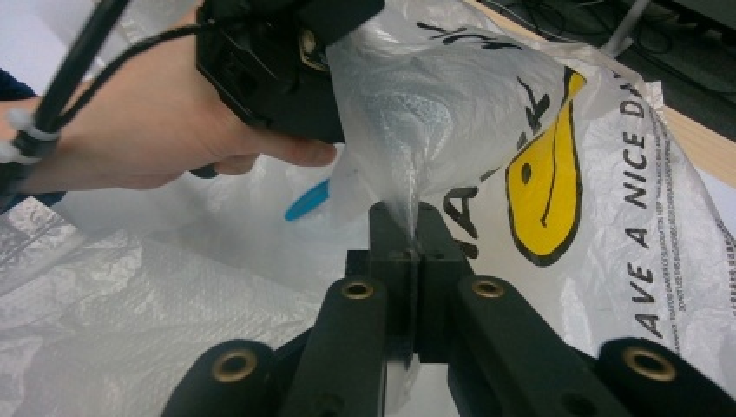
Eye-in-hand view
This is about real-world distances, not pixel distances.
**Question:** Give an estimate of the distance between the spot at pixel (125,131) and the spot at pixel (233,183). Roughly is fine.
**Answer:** 12 centimetres.

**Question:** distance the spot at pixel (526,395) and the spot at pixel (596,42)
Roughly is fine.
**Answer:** 180 centimetres.

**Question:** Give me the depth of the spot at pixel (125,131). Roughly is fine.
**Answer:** 17 centimetres.

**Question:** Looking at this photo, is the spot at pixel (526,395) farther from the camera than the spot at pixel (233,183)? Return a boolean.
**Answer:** False

